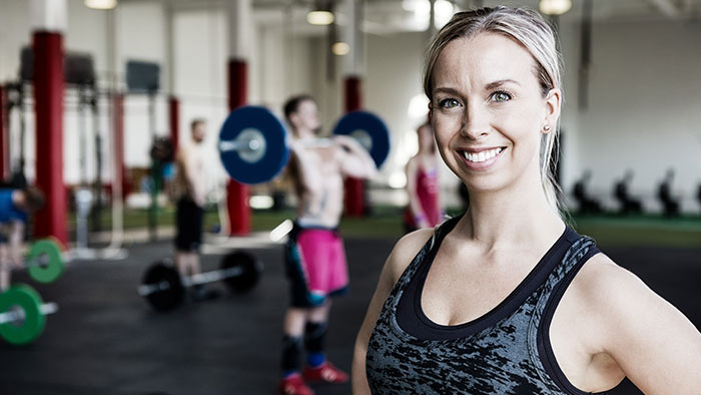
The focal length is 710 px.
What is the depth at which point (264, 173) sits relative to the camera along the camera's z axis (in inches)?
93.1

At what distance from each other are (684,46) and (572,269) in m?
12.7

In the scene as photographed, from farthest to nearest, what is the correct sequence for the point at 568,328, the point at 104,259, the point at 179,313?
1. the point at 104,259
2. the point at 179,313
3. the point at 568,328

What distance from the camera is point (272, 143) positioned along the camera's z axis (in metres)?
2.41

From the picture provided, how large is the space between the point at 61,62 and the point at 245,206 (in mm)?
2886

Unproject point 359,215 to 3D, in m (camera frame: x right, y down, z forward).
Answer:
(0.13, 0.26, 10.76)

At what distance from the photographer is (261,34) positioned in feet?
47.4

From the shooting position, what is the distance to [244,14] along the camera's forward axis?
8398mm

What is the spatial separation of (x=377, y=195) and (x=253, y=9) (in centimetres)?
438

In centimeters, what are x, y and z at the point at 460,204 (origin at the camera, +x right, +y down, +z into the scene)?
(193, 11, 1258)

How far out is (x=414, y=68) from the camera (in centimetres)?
1400

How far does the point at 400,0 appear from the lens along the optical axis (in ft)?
38.0

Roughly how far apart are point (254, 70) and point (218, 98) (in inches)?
56.4

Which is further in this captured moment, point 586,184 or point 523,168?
point 586,184

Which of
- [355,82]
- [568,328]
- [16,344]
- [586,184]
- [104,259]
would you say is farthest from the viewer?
[586,184]

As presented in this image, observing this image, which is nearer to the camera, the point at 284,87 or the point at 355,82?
the point at 355,82

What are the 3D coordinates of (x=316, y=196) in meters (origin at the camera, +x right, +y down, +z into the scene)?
(-0.14, 0.00, 3.00)

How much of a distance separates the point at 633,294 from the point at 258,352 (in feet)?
10.2

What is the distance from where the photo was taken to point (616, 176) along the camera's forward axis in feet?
41.3

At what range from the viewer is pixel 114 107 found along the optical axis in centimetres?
1067

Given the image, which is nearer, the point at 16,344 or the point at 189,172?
the point at 16,344

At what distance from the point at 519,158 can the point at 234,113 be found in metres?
1.93

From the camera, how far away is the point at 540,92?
2.20 feet
